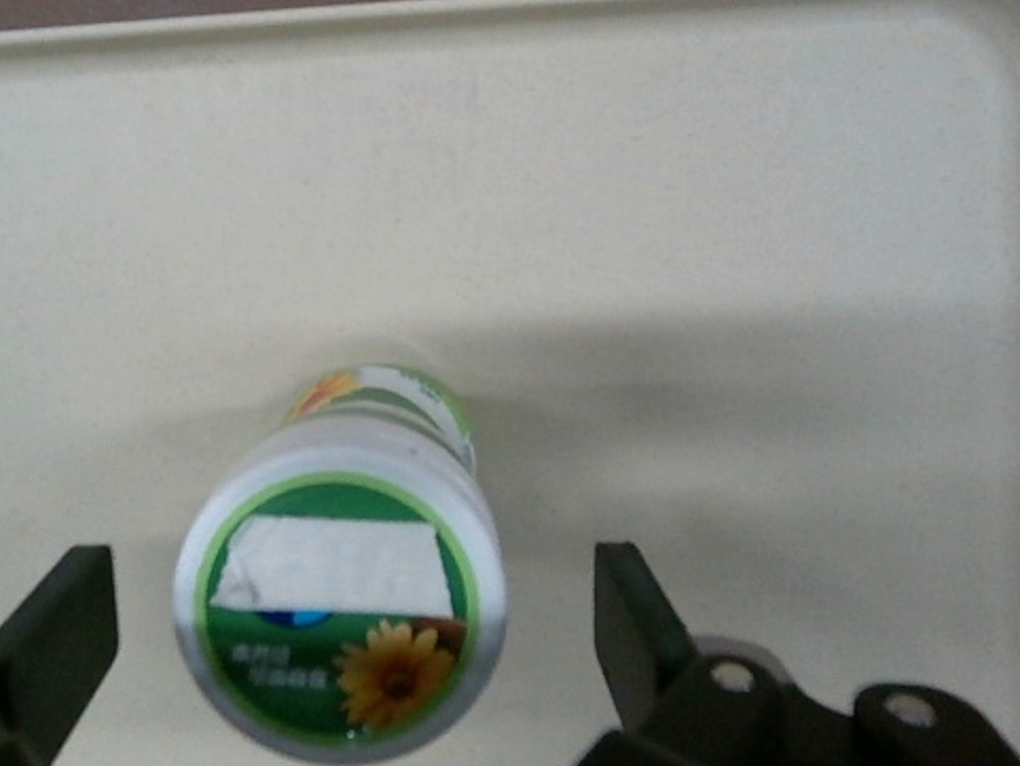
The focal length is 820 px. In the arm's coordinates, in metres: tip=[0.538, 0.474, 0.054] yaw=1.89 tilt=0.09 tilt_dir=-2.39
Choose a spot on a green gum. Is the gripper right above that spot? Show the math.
Green gum: at (339, 608)
Spot straight below the gripper: (358, 549)
Gap right in the picture ≈ 0.000 m
Gap up in the picture ≈ 0.002 m
Picture right, in the arm's axes = (cos(yaw), sin(yaw)) = (cos(1.89), sin(1.89)) = (-0.314, 0.949)
Picture up, in the arm's axes = (-sin(yaw), cos(yaw)) = (-0.949, -0.314)
Move = gap right × picture right + gap up × picture up = 0.000 × (-0.314, 0.949) + 0.002 × (-0.949, -0.314) = (-0.002, -0.001) m
New position = tip + move = (0.538, 0.474) + (-0.002, -0.001) = (0.536, 0.473) m
Distance to move = √((-0.002)² + (-0.001)²) = 0.002 m
Lined up (within 0.02 m)? 0.002 < 0.02, so yes
